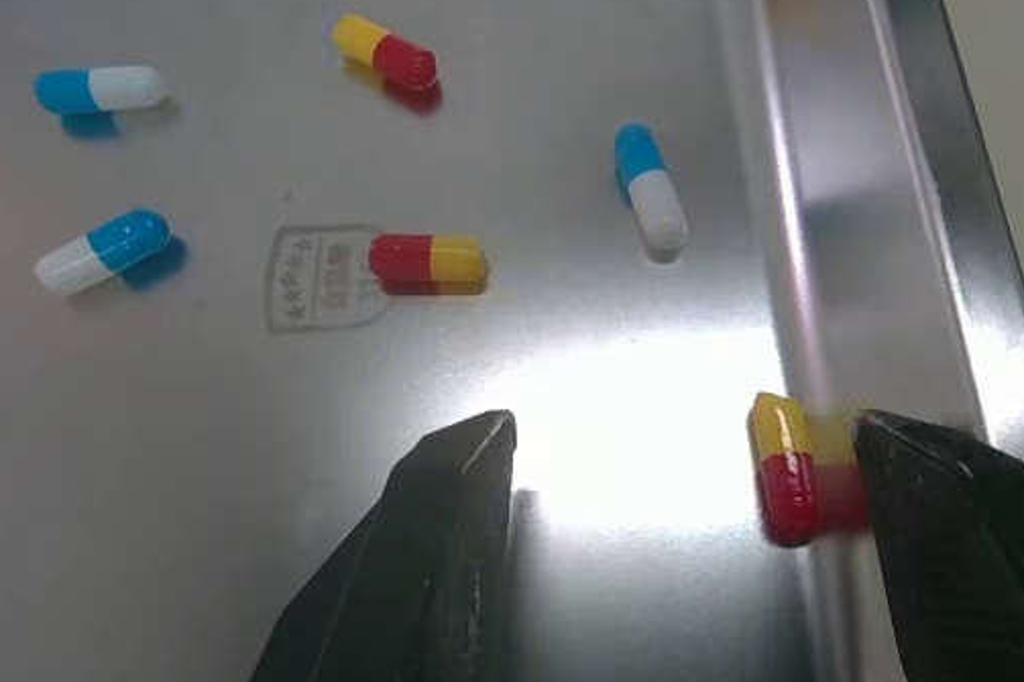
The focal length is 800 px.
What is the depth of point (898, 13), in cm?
12.9
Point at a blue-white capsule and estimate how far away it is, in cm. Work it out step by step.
Pixel: (133, 237)
Opposite edges: (43, 284), (164, 221)
Size in pixels = sqrt((164 - 43)^2 + (284 - 221)^2) = 136 px
Real size ≈ 2.1 cm
Depth = focal length * real size / size in pixels = 800 * 2.1 / 136 = 12.4 cm
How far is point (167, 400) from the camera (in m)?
0.128
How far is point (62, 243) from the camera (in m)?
0.139
